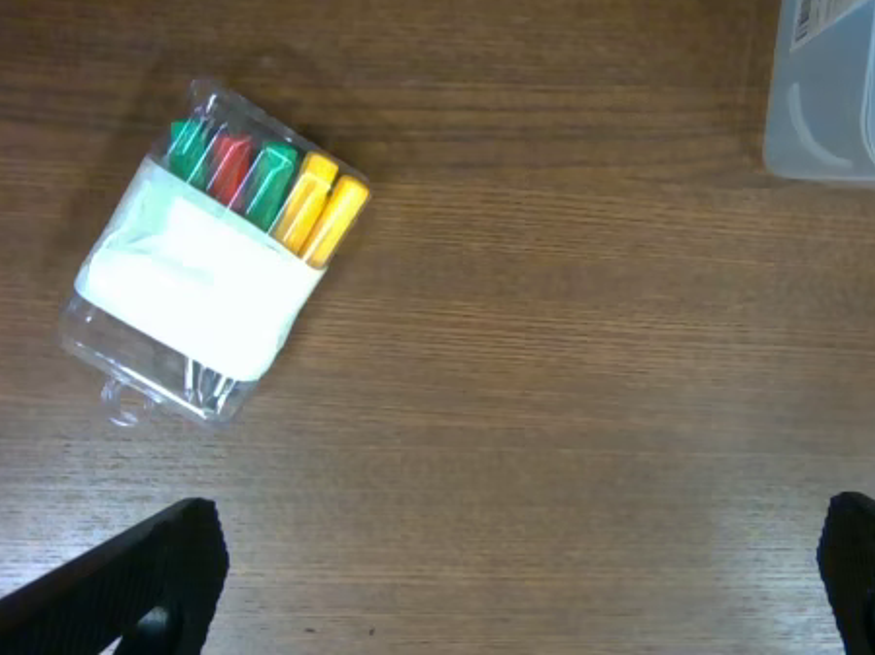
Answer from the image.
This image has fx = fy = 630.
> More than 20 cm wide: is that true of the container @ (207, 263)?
no
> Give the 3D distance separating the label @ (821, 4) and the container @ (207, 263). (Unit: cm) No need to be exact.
~23 cm
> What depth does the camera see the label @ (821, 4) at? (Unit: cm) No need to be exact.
~21 cm
